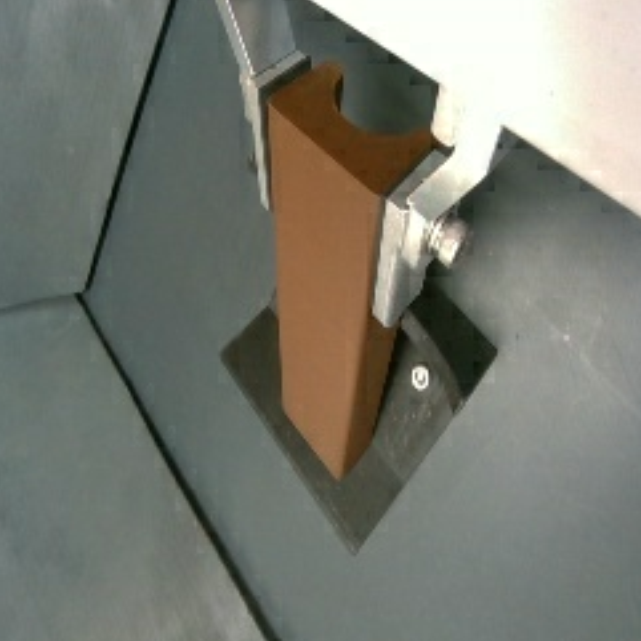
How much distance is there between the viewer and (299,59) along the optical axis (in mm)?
131

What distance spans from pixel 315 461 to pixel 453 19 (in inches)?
7.62

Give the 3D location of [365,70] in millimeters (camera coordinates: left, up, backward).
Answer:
(-25, 105, -232)

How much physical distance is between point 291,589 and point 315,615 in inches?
0.85

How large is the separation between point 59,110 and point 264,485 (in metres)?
0.269

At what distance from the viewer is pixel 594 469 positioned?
193 millimetres

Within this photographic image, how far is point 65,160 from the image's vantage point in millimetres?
336

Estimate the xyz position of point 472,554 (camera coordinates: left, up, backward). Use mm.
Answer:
(-83, -96, -226)

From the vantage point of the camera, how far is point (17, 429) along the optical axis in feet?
1.155

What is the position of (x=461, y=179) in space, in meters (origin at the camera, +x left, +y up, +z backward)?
(-0.034, 0.025, -0.099)

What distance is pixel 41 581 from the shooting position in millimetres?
312

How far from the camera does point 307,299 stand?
0.159 m

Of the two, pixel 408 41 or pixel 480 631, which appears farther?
pixel 480 631

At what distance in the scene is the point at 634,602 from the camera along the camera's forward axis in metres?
0.189

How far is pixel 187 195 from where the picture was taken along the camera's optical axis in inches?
12.34

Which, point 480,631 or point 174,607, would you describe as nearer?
point 480,631

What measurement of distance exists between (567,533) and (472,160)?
17.2cm

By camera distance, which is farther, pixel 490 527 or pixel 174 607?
pixel 174 607

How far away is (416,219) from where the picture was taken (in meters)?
0.101

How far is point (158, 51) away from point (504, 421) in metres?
0.312

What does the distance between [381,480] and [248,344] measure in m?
0.101

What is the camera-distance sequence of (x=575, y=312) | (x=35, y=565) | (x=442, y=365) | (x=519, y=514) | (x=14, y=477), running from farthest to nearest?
1. (x=14, y=477)
2. (x=35, y=565)
3. (x=519, y=514)
4. (x=575, y=312)
5. (x=442, y=365)

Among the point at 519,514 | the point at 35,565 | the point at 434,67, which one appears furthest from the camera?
the point at 35,565
